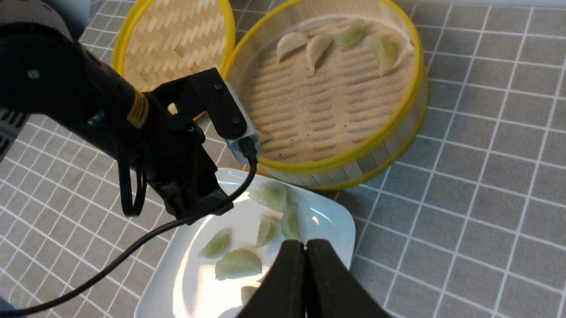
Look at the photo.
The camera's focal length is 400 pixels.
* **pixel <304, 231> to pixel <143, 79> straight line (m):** 0.419
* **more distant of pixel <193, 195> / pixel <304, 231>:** pixel <304, 231>
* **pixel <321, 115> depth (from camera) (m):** 0.512
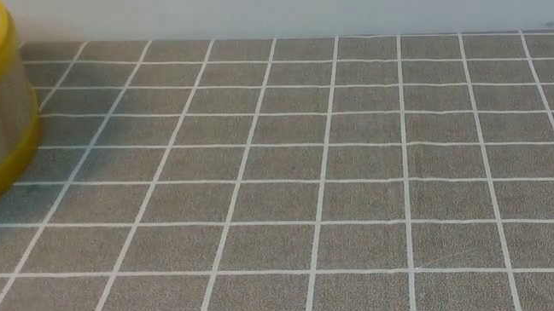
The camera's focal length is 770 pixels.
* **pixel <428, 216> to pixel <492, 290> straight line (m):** 0.064
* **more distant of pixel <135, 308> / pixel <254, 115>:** pixel <254, 115>
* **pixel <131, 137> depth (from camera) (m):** 0.498
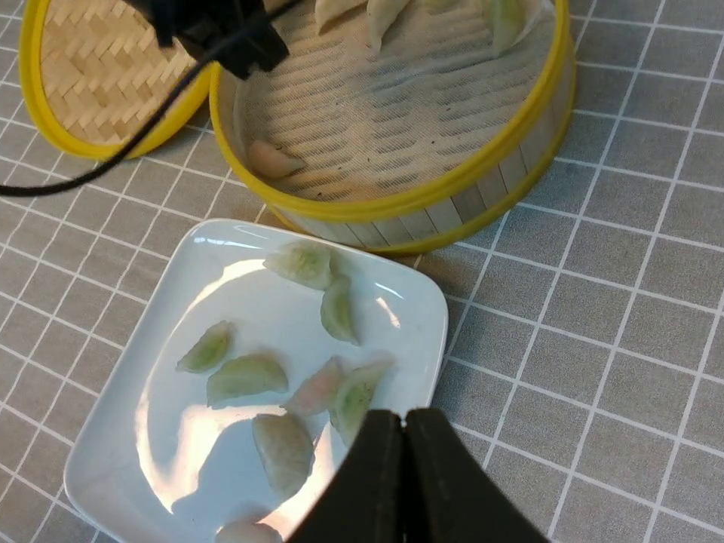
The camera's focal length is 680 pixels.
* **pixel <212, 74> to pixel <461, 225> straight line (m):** 0.260
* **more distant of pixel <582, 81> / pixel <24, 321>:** pixel <24, 321>
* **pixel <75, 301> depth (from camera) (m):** 0.584
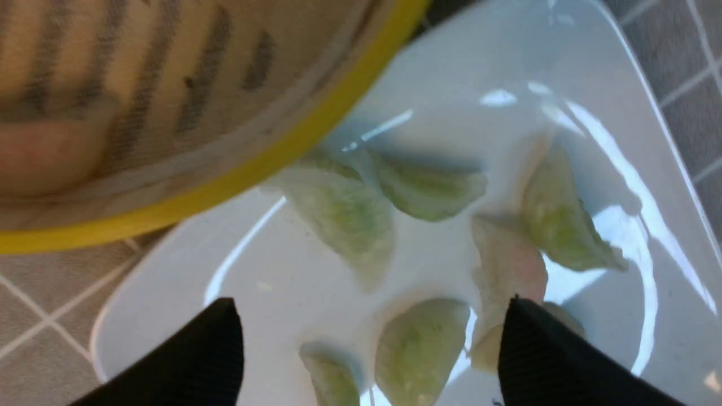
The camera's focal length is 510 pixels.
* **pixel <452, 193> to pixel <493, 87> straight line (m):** 0.044
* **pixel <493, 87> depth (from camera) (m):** 0.198
